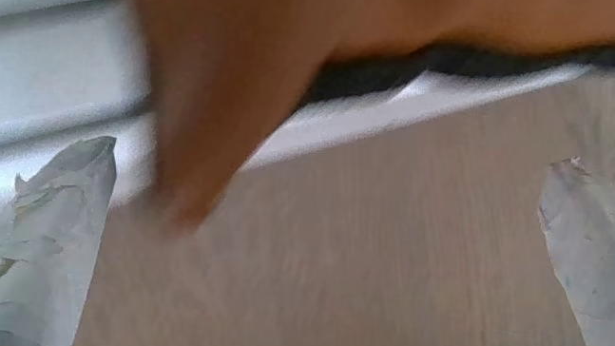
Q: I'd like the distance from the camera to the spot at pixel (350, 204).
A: Approx. 14.6 inches.
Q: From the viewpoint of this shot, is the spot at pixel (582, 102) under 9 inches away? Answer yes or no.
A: No.
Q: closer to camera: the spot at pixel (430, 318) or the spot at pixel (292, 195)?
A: The spot at pixel (292, 195).
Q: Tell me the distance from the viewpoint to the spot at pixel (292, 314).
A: Approx. 14.3 inches.
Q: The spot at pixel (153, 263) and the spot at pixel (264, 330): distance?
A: Approx. 3.2 inches.
